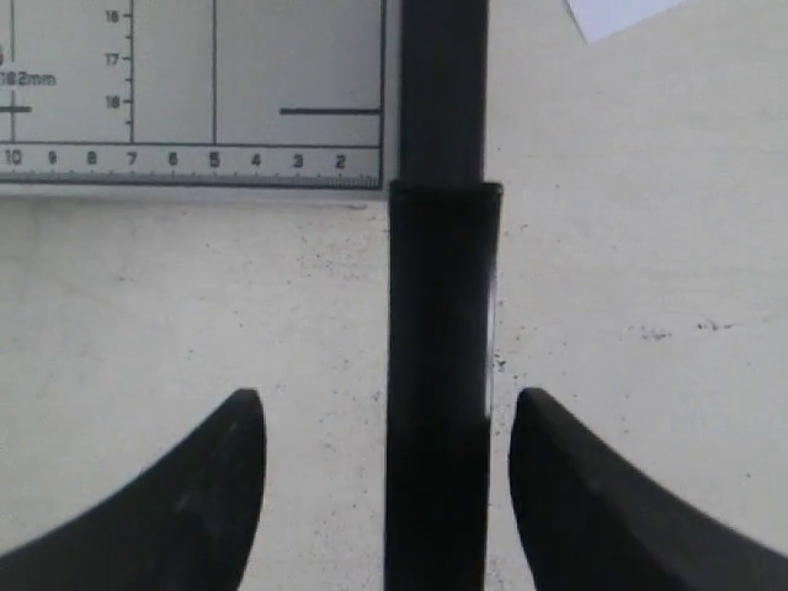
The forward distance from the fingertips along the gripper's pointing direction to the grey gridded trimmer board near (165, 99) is 5.0 centimetres.
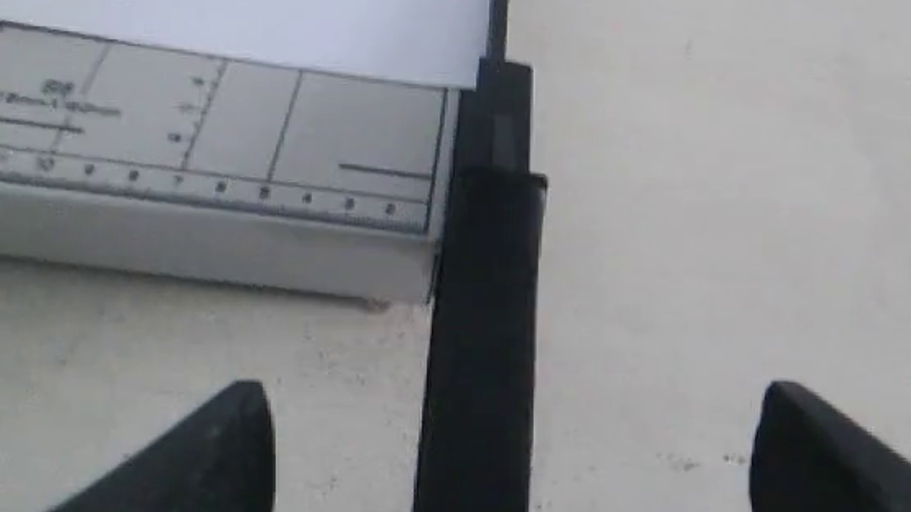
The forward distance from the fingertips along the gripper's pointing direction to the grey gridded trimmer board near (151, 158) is 9.1 centimetres.
